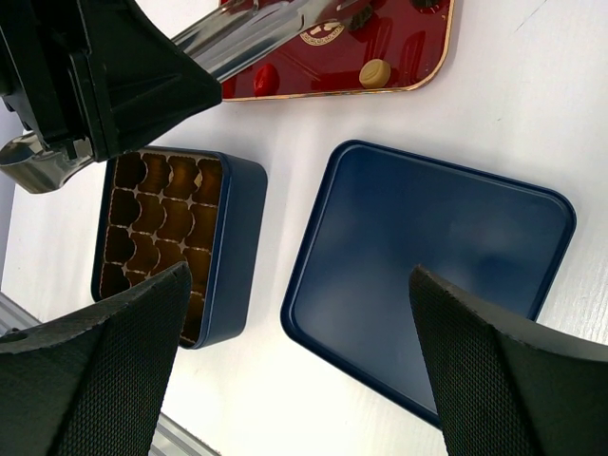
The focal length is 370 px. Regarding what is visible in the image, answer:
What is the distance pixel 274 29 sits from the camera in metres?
0.23

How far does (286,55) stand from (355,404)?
0.33 metres

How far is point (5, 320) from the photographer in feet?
2.13

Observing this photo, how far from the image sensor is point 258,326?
1.210 ft

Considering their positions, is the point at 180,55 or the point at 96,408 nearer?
the point at 96,408

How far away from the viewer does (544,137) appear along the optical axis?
250 mm

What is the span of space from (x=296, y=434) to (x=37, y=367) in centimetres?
32.6

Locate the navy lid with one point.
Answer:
(427,266)

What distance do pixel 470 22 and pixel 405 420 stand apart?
1.017 feet

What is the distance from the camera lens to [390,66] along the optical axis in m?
0.30

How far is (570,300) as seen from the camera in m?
0.24

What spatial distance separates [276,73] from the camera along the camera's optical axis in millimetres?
365

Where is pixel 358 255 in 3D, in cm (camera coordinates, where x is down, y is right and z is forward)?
(2.3, 4.5, 31.6)

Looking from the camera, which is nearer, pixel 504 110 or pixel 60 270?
pixel 504 110

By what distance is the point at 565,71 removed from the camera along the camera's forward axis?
24.5cm

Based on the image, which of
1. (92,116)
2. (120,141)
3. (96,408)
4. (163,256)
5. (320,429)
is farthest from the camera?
(163,256)

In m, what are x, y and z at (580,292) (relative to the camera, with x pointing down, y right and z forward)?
(0.041, 0.177, 0.236)

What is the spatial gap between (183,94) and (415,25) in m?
0.20
